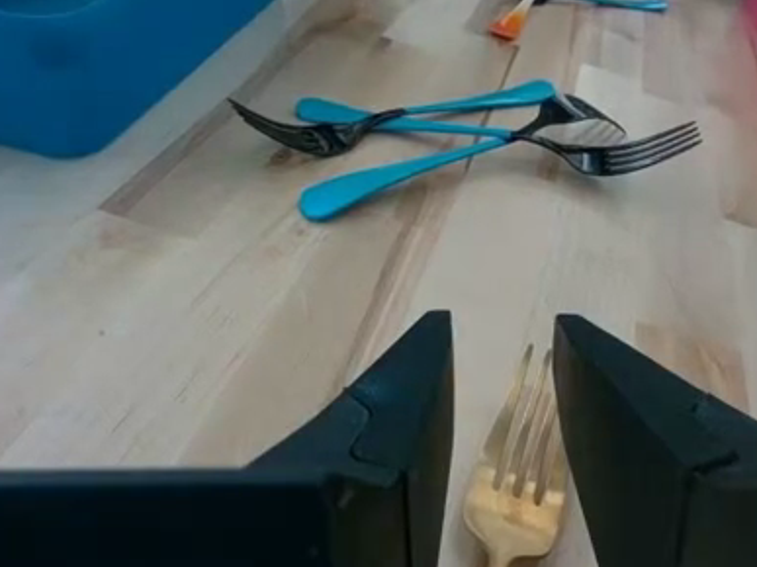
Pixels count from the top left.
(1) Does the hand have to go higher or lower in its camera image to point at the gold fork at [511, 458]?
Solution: down
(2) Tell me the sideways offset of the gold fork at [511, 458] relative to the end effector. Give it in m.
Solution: right 0.010 meters
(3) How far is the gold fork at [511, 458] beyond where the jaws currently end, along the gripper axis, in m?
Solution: approximately 0.066 meters
